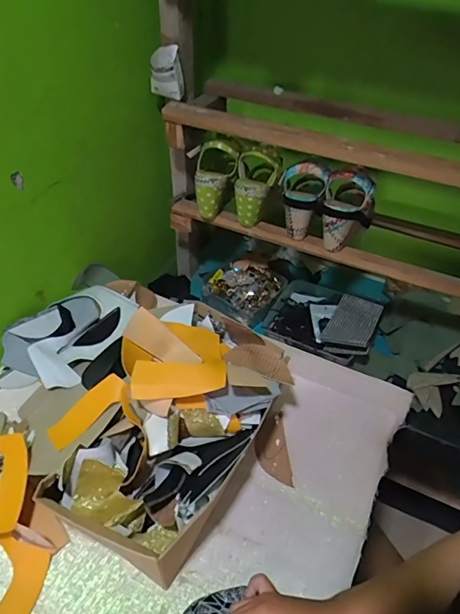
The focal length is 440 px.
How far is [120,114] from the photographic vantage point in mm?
859

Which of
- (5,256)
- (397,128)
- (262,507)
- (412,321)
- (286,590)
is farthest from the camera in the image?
(412,321)

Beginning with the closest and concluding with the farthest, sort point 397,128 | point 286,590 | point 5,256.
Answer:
point 286,590, point 5,256, point 397,128

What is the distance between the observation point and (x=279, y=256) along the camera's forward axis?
120.0 cm

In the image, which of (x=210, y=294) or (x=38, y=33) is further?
(x=210, y=294)

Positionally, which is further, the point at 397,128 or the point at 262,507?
the point at 397,128

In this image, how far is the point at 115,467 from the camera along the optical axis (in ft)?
1.705

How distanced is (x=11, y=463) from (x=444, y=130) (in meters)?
0.858

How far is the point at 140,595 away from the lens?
50.6cm

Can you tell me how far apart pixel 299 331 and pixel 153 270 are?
1.313 feet

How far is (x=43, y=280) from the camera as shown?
2.515 ft

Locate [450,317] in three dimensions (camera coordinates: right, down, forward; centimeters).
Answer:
(48.8, 2.3, 97.1)

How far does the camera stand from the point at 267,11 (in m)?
0.960

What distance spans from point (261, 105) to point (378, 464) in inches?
28.34

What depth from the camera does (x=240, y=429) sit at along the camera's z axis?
59.2cm

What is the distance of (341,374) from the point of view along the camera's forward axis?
0.742 m

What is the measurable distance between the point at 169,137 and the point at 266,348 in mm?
464

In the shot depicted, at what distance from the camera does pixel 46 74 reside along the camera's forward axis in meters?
0.646

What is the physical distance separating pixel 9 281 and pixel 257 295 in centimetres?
50.5

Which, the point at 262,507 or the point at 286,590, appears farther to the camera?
the point at 262,507

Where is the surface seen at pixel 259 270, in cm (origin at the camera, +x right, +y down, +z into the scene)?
(7.1, -8.8, 105.5)

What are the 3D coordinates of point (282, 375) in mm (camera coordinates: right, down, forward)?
(74, 96, 611)

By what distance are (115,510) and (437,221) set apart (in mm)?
943
